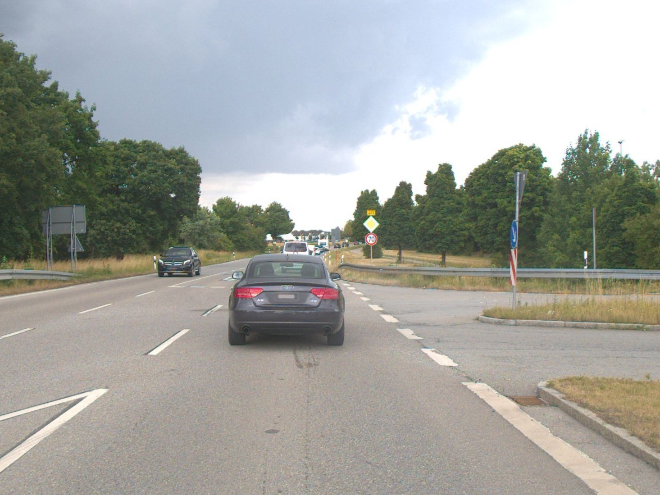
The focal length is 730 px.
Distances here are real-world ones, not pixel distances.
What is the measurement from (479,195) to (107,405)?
2048 inches

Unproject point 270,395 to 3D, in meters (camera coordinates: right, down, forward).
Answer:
(-0.62, 1.48, 7.64)

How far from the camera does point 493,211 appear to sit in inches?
2186

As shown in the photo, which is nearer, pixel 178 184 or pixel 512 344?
pixel 512 344

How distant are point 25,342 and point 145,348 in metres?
2.13

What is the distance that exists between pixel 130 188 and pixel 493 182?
29.1 metres

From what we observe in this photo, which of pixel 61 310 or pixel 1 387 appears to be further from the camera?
pixel 61 310

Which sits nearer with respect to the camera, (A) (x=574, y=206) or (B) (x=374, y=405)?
(B) (x=374, y=405)

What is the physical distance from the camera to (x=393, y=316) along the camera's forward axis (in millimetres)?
16749

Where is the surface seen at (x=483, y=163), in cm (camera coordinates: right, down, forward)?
(1211, -633, 5775)

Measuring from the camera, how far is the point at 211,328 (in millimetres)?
13868

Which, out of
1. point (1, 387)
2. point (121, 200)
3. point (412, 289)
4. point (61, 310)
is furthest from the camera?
point (121, 200)

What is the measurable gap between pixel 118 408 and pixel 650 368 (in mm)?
6731

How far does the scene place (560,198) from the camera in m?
47.6

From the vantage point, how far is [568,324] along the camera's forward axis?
48.3 ft

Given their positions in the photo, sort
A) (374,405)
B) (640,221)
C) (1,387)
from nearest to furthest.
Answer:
(374,405) < (1,387) < (640,221)

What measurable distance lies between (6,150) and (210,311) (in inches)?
519

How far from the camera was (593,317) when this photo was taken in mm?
14935

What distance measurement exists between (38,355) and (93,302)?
985 centimetres

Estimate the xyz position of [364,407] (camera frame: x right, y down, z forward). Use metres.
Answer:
(0.33, 1.47, 7.04)

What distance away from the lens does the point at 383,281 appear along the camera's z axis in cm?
3109

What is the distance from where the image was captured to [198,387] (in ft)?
26.2

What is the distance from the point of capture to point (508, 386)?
8.22 meters
